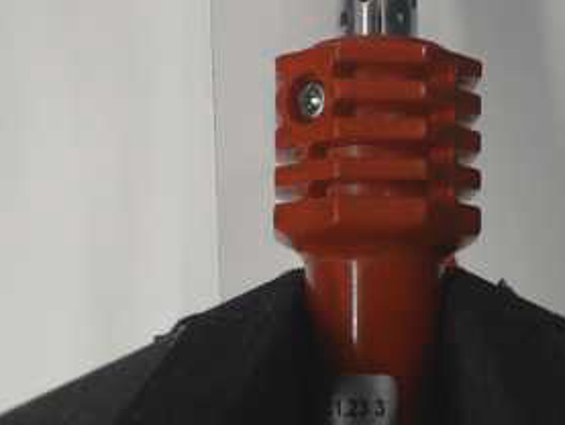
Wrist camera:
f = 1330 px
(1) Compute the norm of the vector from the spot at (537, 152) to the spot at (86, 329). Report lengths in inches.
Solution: 3.1 inches
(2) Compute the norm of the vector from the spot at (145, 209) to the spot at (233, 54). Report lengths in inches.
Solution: 1.2 inches
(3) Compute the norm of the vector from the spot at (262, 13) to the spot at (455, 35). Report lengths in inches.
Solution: 1.2 inches
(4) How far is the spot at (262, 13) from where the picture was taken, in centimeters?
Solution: About 20.4 centimeters from the camera.
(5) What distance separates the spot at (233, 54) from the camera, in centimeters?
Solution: The spot at (233, 54) sits about 20.5 centimeters away.
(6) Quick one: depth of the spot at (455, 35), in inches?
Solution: I'd say 8.0 inches.
